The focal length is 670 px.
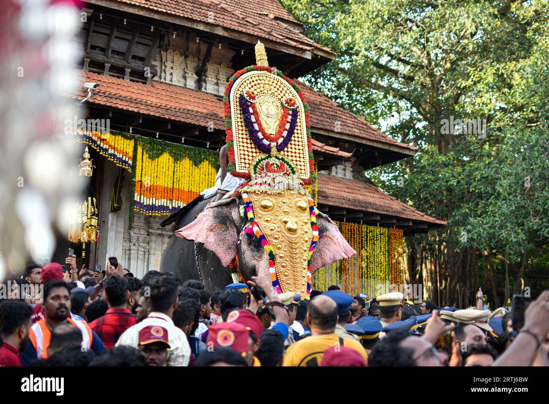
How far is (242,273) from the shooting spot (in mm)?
7840

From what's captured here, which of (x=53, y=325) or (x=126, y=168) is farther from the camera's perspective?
(x=126, y=168)

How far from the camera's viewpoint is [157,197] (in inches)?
463

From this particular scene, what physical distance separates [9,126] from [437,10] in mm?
11621

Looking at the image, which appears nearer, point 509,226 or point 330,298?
point 330,298

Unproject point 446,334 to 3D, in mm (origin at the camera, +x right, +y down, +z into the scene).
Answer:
(931, 720, 3648)

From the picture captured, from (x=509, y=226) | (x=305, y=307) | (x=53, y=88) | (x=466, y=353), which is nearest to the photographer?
(x=466, y=353)

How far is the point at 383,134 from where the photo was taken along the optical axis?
16750 mm

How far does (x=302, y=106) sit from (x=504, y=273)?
53.3 ft

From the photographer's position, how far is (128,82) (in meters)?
12.5

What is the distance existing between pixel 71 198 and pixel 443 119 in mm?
11591

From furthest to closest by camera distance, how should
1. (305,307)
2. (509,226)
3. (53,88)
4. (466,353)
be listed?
(509,226), (53,88), (305,307), (466,353)

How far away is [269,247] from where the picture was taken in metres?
7.59

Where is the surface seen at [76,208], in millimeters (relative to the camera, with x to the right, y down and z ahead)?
(-3477, 122, 11797)

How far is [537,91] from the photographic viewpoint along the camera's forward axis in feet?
52.0

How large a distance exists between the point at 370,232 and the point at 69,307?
1190 cm

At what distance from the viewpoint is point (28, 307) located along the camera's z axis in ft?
13.4

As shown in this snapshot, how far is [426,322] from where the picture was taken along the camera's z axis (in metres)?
5.79

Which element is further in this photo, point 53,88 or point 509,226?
point 509,226

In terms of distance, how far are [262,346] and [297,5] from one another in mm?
17406

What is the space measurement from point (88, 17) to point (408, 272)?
483 inches

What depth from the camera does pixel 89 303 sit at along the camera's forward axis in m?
5.30

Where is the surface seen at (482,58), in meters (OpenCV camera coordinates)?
(5.64, -3.89, 18.27)
